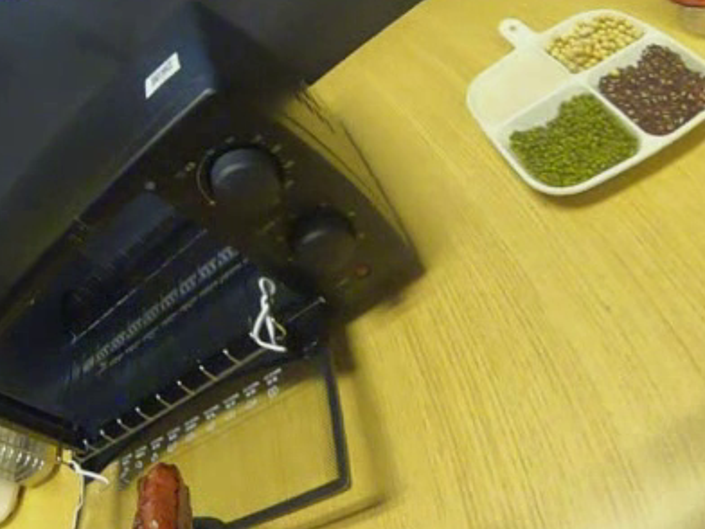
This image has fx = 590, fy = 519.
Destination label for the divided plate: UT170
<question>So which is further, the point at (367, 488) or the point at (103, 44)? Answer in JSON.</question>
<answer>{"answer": "point at (103, 44)"}</answer>
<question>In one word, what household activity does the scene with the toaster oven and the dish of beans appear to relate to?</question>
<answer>Cooking</answer>
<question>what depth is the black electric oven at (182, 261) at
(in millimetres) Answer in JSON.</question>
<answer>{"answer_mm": 461}</answer>
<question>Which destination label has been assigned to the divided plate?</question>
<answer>The divided plate has been assigned the label UT170.</answer>
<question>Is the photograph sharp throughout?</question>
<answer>No, the photograph is noticeably blurred in places.</answer>
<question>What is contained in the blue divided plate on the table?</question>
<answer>The plate is white, not blue.</answer>
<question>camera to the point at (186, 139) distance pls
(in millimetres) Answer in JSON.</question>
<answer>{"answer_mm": 263}</answer>
